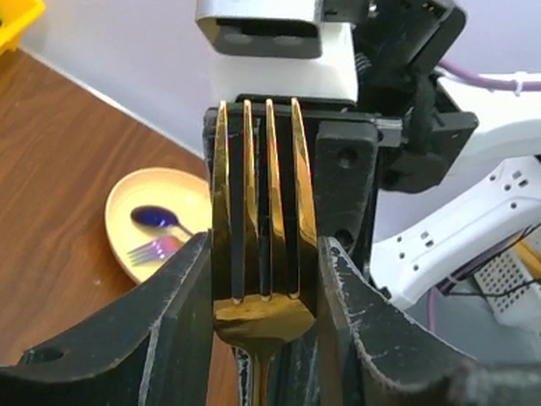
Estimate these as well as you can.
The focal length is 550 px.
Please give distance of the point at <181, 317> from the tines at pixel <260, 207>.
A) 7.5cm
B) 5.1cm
B)
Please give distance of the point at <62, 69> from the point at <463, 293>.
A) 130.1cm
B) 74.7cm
B)
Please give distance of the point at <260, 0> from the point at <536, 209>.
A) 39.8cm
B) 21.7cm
A)
